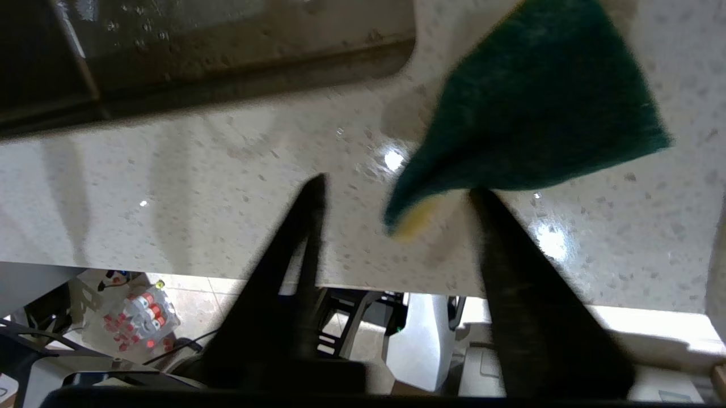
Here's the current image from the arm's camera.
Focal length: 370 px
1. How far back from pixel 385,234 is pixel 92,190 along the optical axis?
62 millimetres more distance.
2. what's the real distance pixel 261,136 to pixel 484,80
Straight line: 103 millimetres.
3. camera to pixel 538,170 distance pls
Maybe 135 millimetres.
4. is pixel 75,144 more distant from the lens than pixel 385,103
Yes.
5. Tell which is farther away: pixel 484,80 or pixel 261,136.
Pixel 261,136 is the farther one.
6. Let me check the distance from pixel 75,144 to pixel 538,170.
Just about 258 millimetres.
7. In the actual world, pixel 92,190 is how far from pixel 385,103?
Approximately 207 millimetres.
